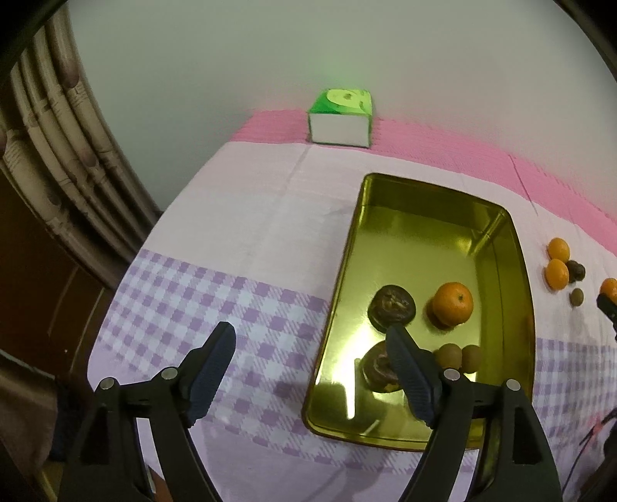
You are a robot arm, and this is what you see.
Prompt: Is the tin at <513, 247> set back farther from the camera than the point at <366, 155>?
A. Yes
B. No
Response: B

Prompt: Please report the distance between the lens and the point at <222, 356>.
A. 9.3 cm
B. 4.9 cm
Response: A

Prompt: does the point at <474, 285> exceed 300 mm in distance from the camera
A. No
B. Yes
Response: A

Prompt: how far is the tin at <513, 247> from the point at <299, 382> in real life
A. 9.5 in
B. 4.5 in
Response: A

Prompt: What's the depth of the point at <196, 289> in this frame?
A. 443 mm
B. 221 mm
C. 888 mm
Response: B

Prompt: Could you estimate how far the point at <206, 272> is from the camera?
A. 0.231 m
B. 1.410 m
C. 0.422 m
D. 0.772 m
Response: A

